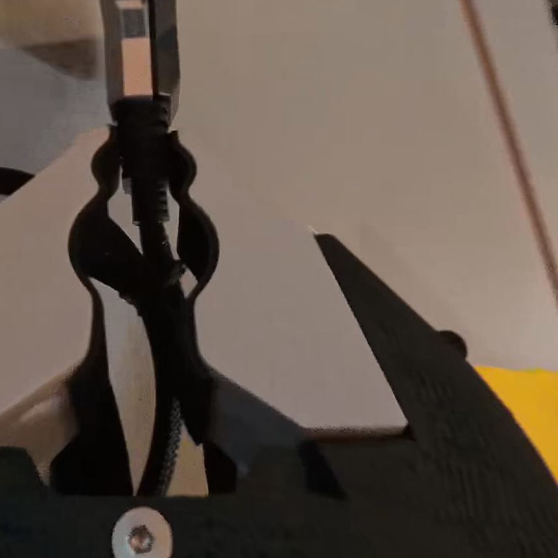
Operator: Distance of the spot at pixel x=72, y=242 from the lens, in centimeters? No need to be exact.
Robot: 9
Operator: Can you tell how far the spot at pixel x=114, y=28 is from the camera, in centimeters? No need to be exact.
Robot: 11
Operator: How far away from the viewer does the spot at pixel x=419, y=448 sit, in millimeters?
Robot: 73
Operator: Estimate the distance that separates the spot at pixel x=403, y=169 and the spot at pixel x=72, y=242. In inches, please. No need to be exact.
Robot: 12
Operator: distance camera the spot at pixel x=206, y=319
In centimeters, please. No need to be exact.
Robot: 8
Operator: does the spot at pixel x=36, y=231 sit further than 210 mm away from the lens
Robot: no
